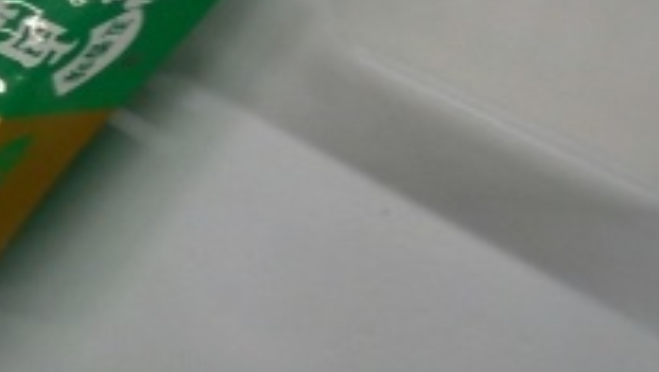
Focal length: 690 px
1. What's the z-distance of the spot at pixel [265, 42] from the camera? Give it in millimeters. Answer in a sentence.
The spot at pixel [265, 42] lies at roughly 227 millimeters from the camera.
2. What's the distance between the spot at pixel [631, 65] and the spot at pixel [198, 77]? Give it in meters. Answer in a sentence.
The vector from the spot at pixel [631, 65] to the spot at pixel [198, 77] has a length of 0.121 meters.
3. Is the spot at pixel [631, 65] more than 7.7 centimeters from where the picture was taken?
Yes.
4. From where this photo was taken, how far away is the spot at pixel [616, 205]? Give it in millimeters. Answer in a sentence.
In camera coordinates, the spot at pixel [616, 205] has a depth of 180 millimeters.
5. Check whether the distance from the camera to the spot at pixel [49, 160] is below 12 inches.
Yes.
